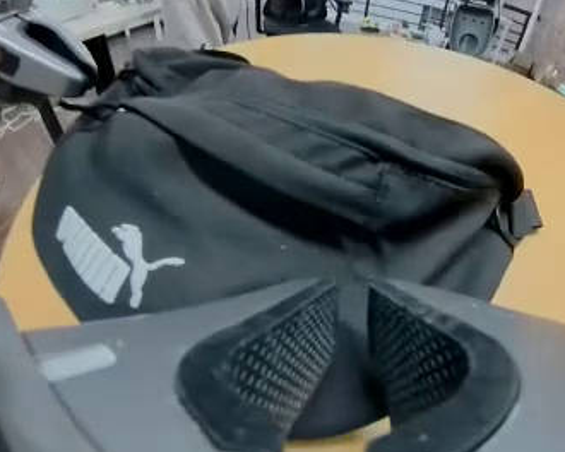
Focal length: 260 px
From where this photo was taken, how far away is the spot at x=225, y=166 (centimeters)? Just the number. 14.3
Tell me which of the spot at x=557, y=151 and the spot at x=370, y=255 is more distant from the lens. spot at x=557, y=151
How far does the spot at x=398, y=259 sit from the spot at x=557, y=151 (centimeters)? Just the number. 33.2
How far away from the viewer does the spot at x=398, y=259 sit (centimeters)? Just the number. 12.5
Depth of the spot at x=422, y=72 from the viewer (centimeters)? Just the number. 35.9
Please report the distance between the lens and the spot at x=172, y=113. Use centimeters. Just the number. 15.7
